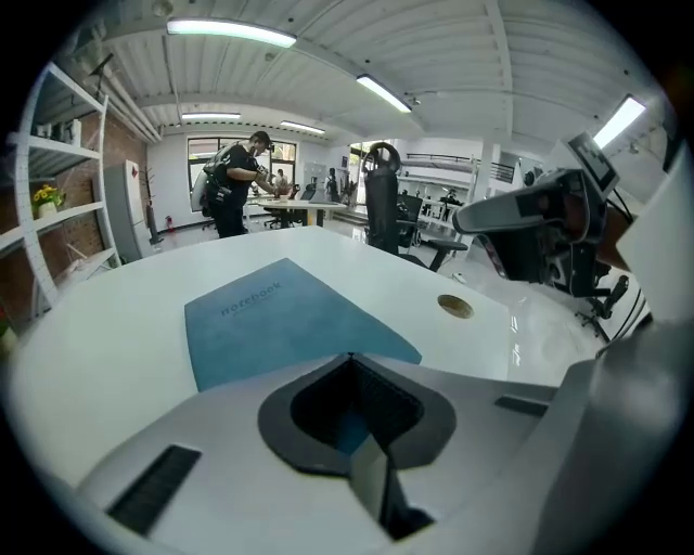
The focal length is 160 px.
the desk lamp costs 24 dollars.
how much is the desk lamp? 24 dollars
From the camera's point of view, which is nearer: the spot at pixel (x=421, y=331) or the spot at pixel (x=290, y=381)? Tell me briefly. Going with the spot at pixel (x=290, y=381).
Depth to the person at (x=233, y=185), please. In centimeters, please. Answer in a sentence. That's 127.3 cm.
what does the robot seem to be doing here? reaching for a notebook
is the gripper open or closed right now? it looks open, with a gap between its jaws.
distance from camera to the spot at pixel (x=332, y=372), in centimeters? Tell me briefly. Roughly 8.5 cm from the viewpoint.
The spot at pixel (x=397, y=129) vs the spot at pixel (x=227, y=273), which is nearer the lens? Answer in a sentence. The spot at pixel (x=227, y=273) is closer to the camera.
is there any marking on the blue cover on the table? yes, it has the word "notebook" printed on it.
